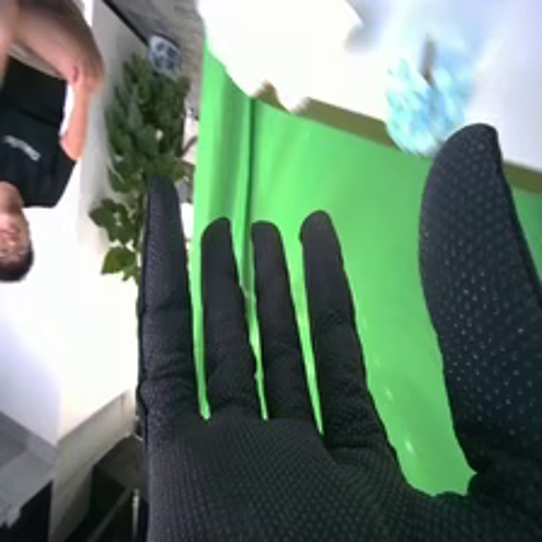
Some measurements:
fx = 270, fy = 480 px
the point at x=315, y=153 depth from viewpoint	3.7 feet
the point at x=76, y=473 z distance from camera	8.8 feet
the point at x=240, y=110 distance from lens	3.9 feet
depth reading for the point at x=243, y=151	4.0 feet
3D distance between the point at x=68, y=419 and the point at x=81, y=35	7.0 feet
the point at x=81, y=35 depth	4.5 feet
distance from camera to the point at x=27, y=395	8.4 feet
